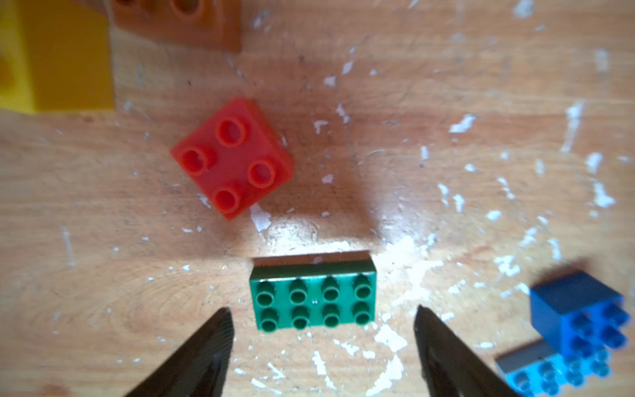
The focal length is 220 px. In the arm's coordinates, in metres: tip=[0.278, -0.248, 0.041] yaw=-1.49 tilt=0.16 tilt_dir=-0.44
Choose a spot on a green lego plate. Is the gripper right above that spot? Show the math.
Green lego plate: at (325, 294)
Spot straight below the gripper: (317, 288)
Gap right in the picture ~ 0.003 m
Gap up in the picture ~ -0.002 m
Picture right, in the arm's axes = (cos(yaw), sin(yaw)) = (cos(-1.49), sin(-1.49)) = (0.081, -0.997)
Picture up, in the arm's axes = (-sin(yaw), cos(yaw)) = (0.997, 0.081)
Move = gap right * picture right + gap up * picture up = 0.003 * (0.081, -0.997) + (-0.002) * (0.997, 0.081) = (-0.002, -0.003) m
Goal = tip + move = (0.278, -0.248) + (-0.002, -0.003) = (0.276, -0.251) m
Distance to move = sqrt((-0.002)**2 + (-0.003)**2) = 0.004 m
Lined up (within 0.02 m)? 0.004 < 0.02, so yes
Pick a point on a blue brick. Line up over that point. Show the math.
Blue brick: at (578, 316)
Spot straight below the gripper: (317, 288)
Gap right in the picture ~ 0.137 m
Gap up in the picture ~ -0.018 m
Picture right, in the arm's axes = (cos(yaw), sin(yaw)) = (cos(-1.49), sin(-1.49)) = (0.081, -0.997)
Picture up, in the arm's axes = (-sin(yaw), cos(yaw)) = (0.997, 0.081)
Move = gap right * picture right + gap up * picture up = 0.137 * (0.081, -0.997) + (-0.018) * (0.997, 0.081) = (-0.007, -0.138) m
Goal = tip + move = (0.278, -0.248) + (-0.007, -0.138) = (0.271, -0.386) m
Distance to move = sqrt((-0.007)**2 + (-0.138)**2) = 0.138 m
Lined up to begin with (within 0.02 m)? 0.138 >= 0.02, so no
